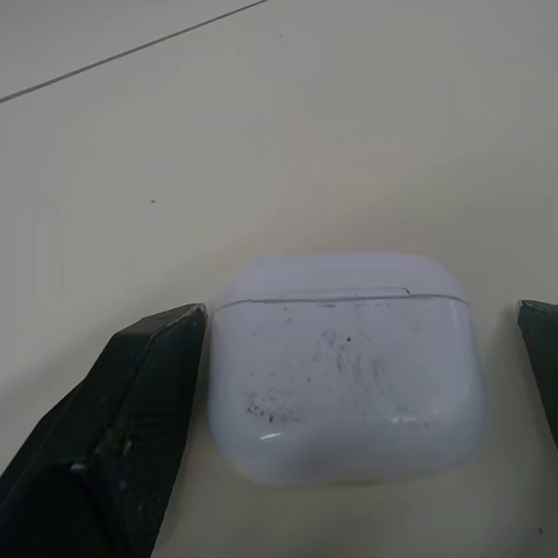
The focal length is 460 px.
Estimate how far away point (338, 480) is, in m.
0.077
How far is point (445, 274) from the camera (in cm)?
9.7
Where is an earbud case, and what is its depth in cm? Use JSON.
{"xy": [345, 371], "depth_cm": 7.6}
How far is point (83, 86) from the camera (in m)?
0.141
